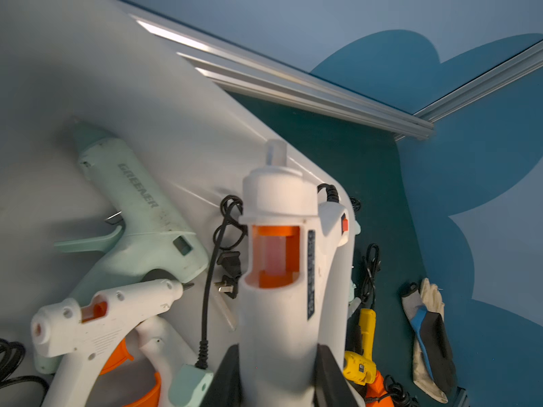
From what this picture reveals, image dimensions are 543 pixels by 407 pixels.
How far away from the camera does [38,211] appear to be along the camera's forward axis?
7.83 inches

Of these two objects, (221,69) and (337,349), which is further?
(221,69)

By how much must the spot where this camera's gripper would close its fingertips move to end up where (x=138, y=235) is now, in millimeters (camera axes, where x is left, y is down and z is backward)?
(119, -30, -110)

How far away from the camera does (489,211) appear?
50.4 centimetres

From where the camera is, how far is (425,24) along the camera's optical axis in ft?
1.03

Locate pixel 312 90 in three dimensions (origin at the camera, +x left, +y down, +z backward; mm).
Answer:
(-65, -160, -358)

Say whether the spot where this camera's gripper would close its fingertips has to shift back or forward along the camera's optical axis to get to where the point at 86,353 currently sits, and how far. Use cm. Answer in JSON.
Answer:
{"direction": "forward", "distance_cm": 6.3}

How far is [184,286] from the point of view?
0.23 m

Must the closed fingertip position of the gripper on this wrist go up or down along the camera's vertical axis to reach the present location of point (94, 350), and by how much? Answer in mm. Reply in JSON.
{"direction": "down", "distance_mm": 38}

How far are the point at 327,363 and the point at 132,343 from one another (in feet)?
0.69

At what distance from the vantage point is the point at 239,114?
190 millimetres

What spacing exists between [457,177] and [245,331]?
0.69 metres

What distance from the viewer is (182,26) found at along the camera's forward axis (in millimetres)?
246

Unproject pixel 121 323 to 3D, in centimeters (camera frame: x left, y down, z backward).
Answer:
(11.0, 8.3, -17.0)

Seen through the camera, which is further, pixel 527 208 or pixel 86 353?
pixel 527 208

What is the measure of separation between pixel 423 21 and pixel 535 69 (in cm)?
33.4

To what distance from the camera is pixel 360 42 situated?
327 millimetres

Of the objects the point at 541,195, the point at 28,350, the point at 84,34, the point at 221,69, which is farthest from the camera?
the point at 541,195

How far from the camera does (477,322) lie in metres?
0.53

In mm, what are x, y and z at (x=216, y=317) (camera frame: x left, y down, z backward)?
(62, 122, -256)

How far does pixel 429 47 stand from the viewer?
1.174 feet

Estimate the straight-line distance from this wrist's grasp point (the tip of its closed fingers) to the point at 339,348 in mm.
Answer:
133

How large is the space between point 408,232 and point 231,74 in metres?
0.53

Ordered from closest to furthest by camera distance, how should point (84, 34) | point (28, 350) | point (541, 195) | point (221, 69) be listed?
point (84, 34) → point (28, 350) → point (221, 69) → point (541, 195)

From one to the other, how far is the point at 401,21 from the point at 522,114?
387 mm

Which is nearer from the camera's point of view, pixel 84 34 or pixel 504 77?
pixel 84 34

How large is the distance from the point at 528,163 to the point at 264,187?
67.5 cm
